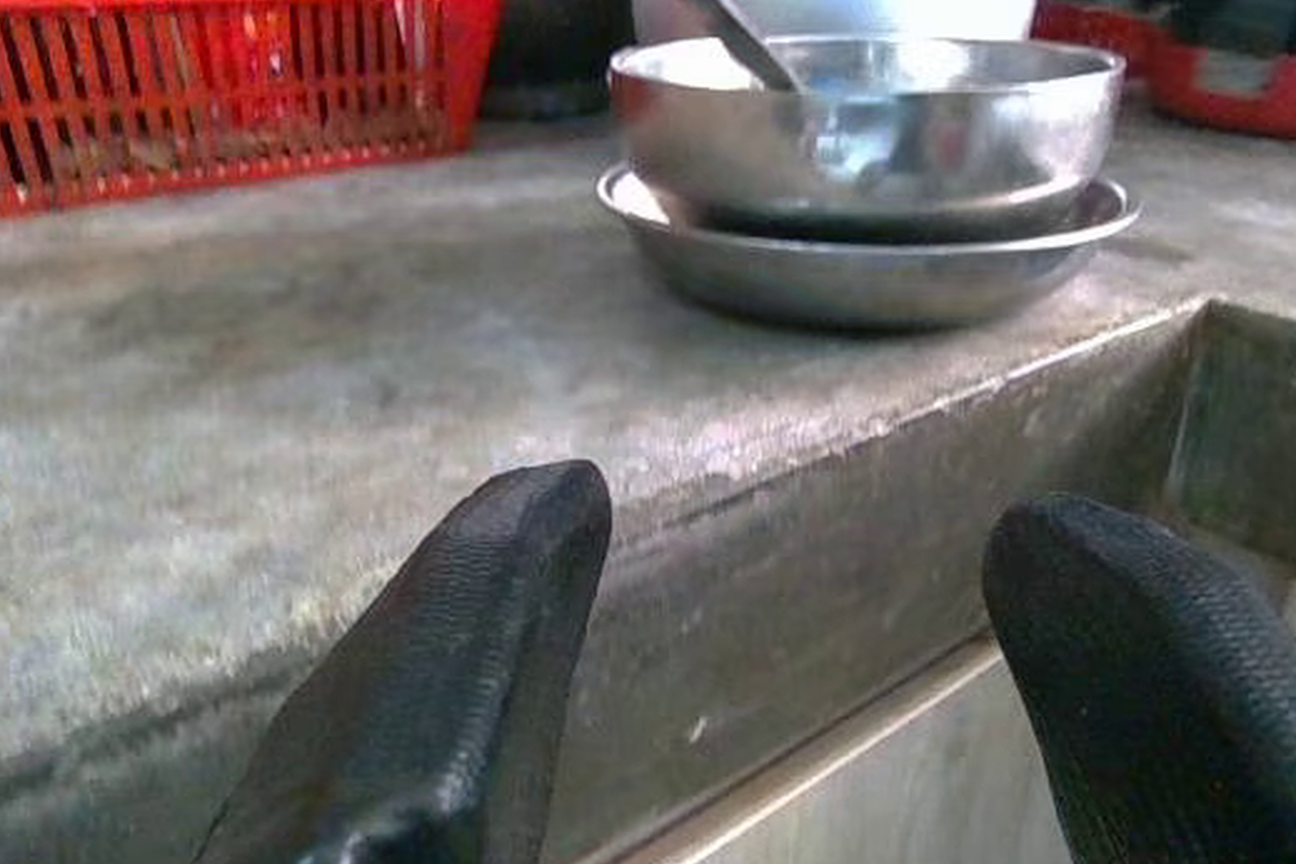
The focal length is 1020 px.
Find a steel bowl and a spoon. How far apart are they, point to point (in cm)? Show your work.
Steel bowl: pixel (910, 141), depth ≈ 24.4 cm
Spoon: pixel (725, 21), depth ≈ 26.4 cm
Offset across the image ≈ 5.8 cm
Depth offset = 26.4 − 24.4 = 2.0 cm
Distance = √(offset across the image² + depth offset²) = √(5.8² + 2.0²) = 6.1 cm
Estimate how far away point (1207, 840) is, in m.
0.06
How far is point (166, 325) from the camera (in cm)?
28.8
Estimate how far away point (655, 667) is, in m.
0.21
